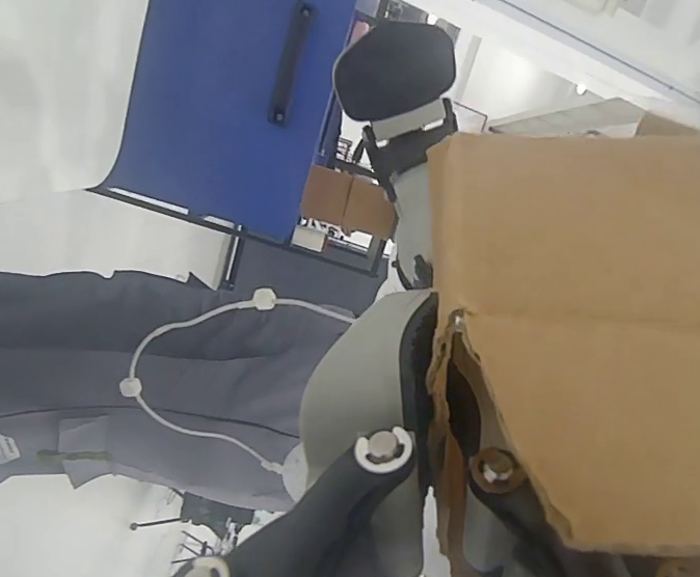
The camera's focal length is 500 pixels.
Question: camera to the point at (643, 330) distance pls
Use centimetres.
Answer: About 8.7 centimetres.

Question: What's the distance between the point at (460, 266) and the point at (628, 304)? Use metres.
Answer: It's about 0.035 metres.

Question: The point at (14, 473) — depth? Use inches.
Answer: 32.8 inches, roughly.

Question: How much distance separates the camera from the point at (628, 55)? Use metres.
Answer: Roughly 5.546 metres from the viewpoint.

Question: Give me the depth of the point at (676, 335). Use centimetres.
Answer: Roughly 8.5 centimetres from the viewpoint.

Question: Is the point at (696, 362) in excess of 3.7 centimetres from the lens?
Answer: Yes.

